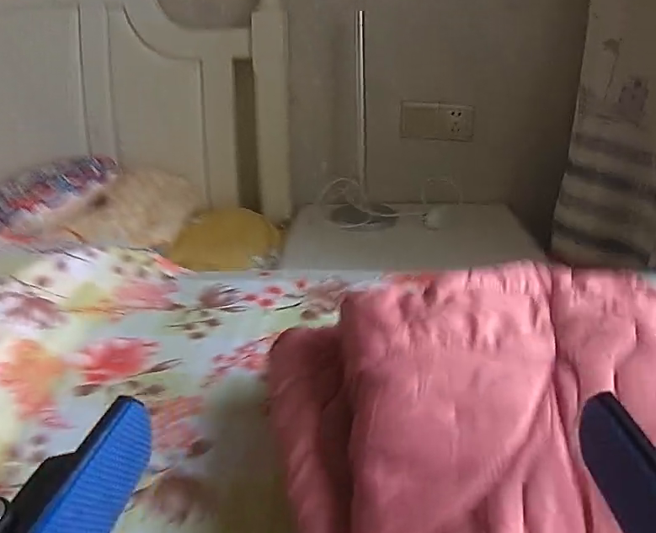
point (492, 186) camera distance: 1.294 m
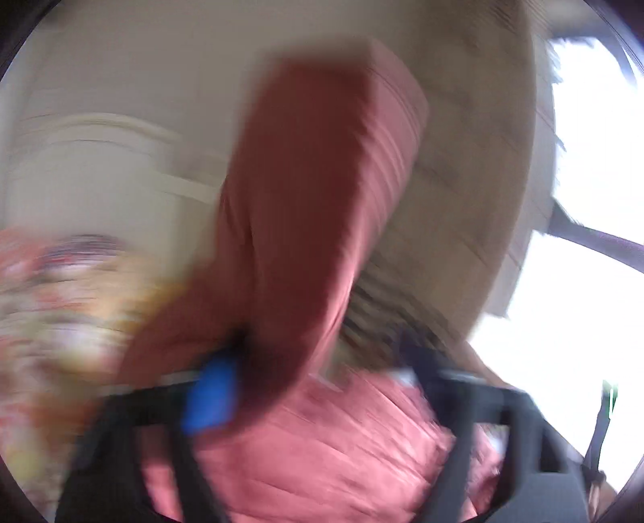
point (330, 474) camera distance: 0.217 m
